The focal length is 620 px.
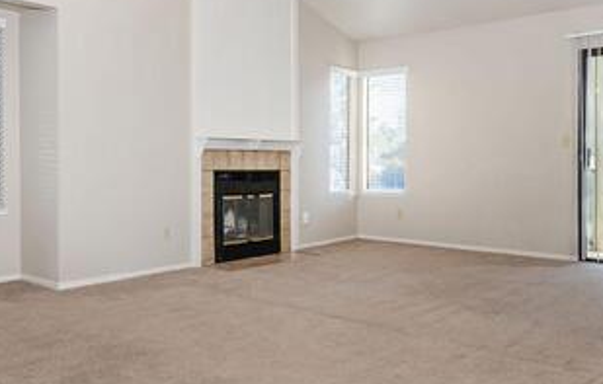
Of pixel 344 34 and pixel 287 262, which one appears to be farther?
pixel 344 34

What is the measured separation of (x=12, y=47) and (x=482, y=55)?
524 cm

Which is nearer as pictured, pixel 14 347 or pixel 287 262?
pixel 14 347

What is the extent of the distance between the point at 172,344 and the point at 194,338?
17 centimetres

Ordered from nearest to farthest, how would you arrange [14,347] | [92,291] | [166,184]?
1. [14,347]
2. [92,291]
3. [166,184]

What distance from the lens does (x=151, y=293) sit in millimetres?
4872

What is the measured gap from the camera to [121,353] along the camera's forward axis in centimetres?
332

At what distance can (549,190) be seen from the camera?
717cm

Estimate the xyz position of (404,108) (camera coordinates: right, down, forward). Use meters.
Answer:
(1.30, -1.10, 8.35)

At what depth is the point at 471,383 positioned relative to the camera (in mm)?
3069

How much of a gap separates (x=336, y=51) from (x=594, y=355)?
5.57 metres

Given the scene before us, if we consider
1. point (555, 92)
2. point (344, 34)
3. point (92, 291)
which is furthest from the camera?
point (344, 34)

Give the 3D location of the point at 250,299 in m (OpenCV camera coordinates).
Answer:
(-0.41, 0.82, 4.78)

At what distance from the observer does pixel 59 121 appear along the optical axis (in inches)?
194

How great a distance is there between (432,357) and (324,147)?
486cm

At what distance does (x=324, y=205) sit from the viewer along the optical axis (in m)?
8.13

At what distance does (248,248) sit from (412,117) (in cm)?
292

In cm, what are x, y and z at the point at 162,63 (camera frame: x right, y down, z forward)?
(-133, -122, 578)

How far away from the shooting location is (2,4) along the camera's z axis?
5017mm

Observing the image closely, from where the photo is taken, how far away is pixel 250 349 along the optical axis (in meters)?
3.48

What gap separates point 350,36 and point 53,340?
620cm

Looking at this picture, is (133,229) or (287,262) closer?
(133,229)

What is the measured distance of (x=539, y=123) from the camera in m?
7.22
